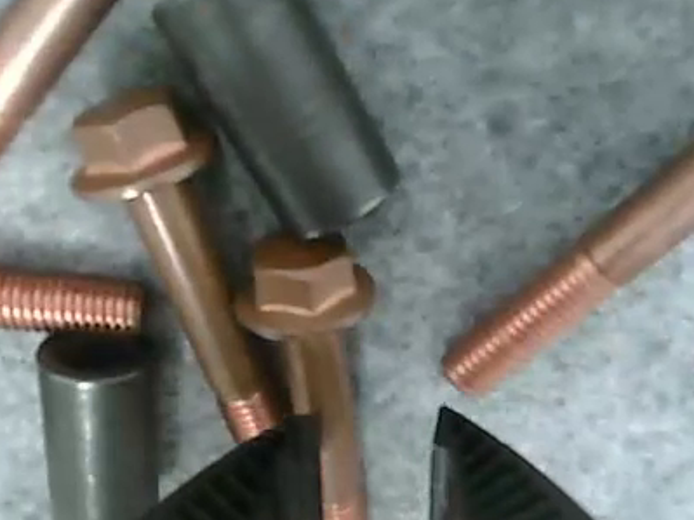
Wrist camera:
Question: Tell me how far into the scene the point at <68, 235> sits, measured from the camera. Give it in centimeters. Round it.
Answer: ~12cm

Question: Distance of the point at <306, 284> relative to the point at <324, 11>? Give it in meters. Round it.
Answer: ~0.04m

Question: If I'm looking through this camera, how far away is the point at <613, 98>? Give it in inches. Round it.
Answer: ~4in

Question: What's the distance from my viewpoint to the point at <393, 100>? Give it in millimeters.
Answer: ~113mm

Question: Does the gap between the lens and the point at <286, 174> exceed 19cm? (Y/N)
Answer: N

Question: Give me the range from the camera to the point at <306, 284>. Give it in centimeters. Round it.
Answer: ~11cm

